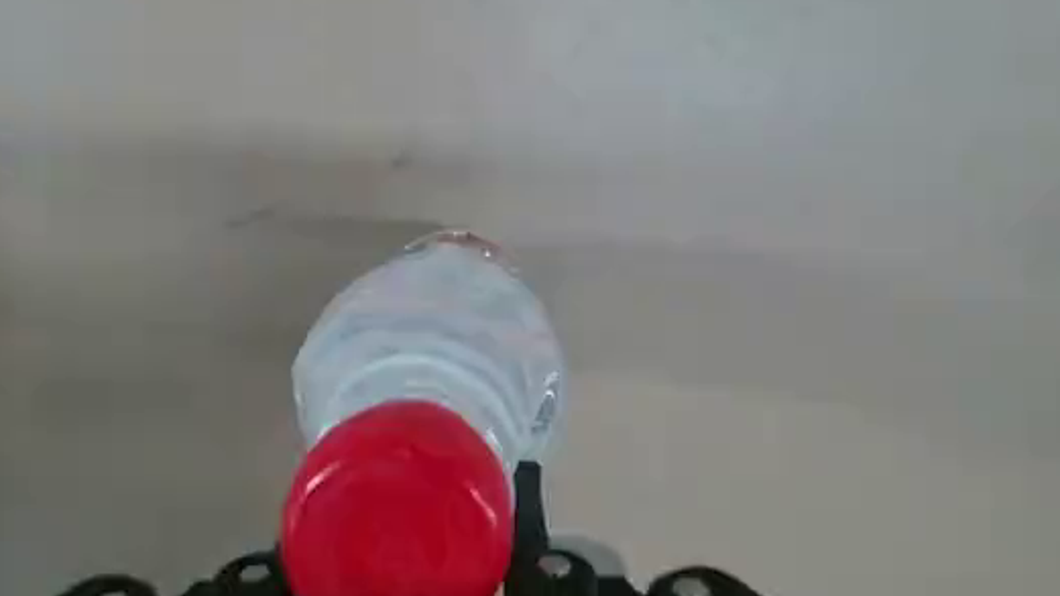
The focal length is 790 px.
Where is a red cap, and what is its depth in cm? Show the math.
Location: (395, 535)
Opposite edges: (283, 523), (511, 523)
Apparent size = 511 - 283 = 228 px
True size ~ 3.3 cm
Depth = focal length * true size / apparent size = 790 * 3.3 / 228 = 11.4 cm
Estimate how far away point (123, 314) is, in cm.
38.6
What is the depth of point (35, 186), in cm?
37.9
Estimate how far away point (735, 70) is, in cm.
35.3
